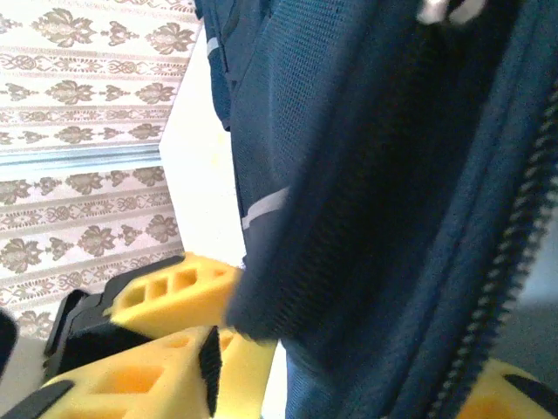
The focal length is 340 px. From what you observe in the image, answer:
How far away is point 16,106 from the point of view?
1.786 feet

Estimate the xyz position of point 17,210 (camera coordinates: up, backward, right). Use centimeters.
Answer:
(-0.3, -66.5, -52.1)

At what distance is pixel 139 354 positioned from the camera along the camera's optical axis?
2.86 inches

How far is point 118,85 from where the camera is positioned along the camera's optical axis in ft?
1.87

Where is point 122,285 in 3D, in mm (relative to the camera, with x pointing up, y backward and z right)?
(-34, -153, -72)

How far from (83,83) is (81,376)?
600 millimetres

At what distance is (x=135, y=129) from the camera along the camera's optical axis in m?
0.72

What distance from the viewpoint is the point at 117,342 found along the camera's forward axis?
14.7cm

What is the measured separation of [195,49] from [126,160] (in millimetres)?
389

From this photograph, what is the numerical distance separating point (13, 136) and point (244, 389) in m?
0.72

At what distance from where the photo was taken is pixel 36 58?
18.30 inches

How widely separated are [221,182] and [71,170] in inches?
17.18

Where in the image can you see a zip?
(514, 227)

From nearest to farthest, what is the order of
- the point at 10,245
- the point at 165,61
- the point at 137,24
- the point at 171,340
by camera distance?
1. the point at 171,340
2. the point at 137,24
3. the point at 165,61
4. the point at 10,245

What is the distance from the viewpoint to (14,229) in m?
0.65

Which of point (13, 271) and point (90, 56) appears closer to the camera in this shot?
point (90, 56)

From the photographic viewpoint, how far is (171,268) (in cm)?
15.2

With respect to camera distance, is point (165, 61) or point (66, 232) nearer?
point (165, 61)
